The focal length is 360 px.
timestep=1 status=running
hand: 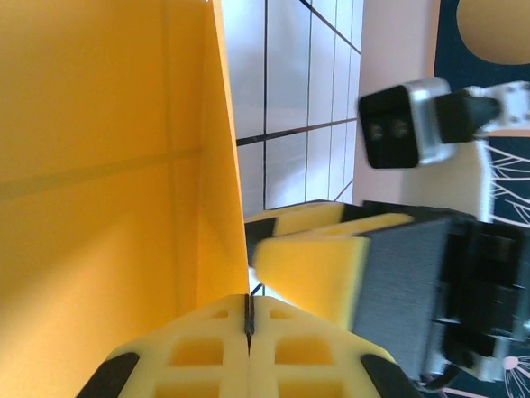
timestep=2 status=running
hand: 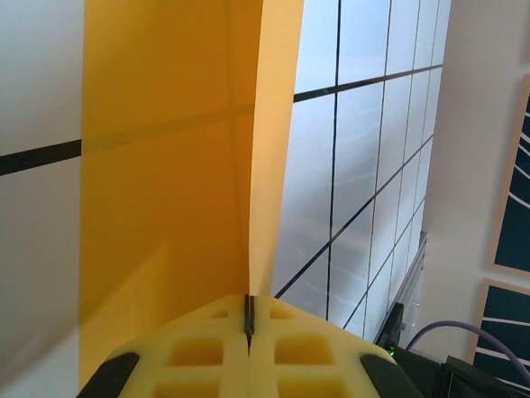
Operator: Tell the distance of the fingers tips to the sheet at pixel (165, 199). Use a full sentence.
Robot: The sheet at pixel (165, 199) is located 0.043 m from the end effector's fingertips.
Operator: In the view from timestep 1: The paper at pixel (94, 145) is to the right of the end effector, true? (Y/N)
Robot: N
